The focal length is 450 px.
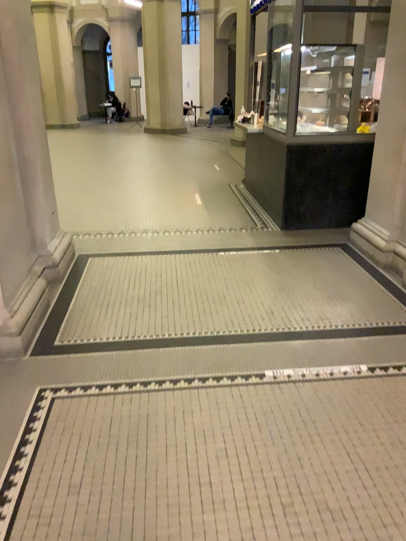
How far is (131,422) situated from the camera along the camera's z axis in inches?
85.7

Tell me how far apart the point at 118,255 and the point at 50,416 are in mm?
2213

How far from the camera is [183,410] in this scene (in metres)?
2.27

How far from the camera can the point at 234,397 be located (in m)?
2.35

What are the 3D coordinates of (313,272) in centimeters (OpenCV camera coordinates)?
(96, 7, 390)

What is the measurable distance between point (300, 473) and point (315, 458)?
12 cm

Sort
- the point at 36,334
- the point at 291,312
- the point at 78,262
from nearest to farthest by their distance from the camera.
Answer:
the point at 36,334
the point at 291,312
the point at 78,262

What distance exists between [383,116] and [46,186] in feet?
9.74

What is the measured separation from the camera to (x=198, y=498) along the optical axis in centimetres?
177

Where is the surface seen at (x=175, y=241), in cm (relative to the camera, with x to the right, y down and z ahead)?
(-27, -24, 462)

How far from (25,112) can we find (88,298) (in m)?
1.41

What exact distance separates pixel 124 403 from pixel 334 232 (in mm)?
3307

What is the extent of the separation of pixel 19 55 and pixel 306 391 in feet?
9.09

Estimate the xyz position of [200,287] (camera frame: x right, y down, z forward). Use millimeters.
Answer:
(-10, 184, 3627)

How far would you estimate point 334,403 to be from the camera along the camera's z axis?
2293 mm

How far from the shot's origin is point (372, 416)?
220 centimetres

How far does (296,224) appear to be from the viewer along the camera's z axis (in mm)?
4949

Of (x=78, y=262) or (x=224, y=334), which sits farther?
(x=78, y=262)

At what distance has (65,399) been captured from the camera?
2.34 metres

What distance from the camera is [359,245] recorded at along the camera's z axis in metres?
4.45

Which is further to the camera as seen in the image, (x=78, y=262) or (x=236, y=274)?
(x=78, y=262)

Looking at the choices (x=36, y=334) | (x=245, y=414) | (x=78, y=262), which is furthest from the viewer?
(x=78, y=262)

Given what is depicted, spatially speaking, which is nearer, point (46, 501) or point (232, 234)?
point (46, 501)
